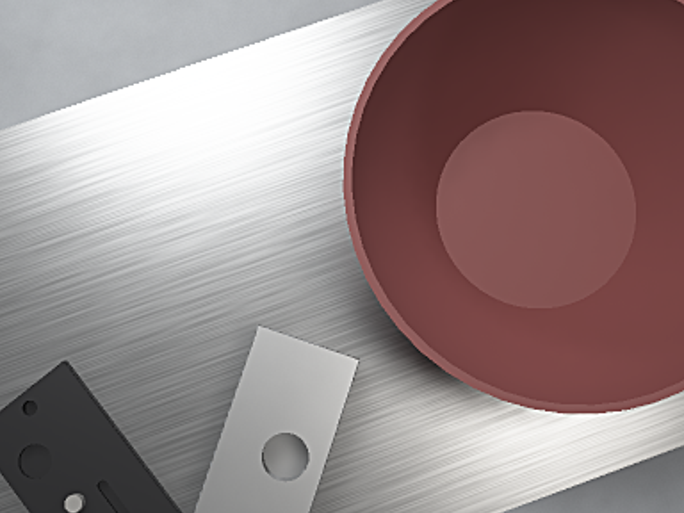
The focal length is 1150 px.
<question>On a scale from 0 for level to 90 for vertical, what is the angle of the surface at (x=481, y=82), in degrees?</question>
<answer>56</answer>
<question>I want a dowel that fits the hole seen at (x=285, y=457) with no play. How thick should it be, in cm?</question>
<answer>2.6</answer>
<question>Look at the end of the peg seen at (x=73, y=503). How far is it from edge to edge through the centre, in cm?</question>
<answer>1.0</answer>
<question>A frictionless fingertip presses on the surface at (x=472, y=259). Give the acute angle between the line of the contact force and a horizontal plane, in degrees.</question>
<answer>90</answer>
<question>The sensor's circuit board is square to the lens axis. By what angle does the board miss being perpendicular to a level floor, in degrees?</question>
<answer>84</answer>
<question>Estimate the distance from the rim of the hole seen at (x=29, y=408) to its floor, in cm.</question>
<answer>0.7</answer>
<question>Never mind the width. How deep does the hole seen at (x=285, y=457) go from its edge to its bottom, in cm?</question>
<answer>2.4</answer>
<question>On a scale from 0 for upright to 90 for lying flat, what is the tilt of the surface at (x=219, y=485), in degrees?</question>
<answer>90</answer>
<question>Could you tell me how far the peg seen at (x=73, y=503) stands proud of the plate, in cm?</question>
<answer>0.9</answer>
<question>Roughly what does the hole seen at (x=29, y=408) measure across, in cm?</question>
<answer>0.9</answer>
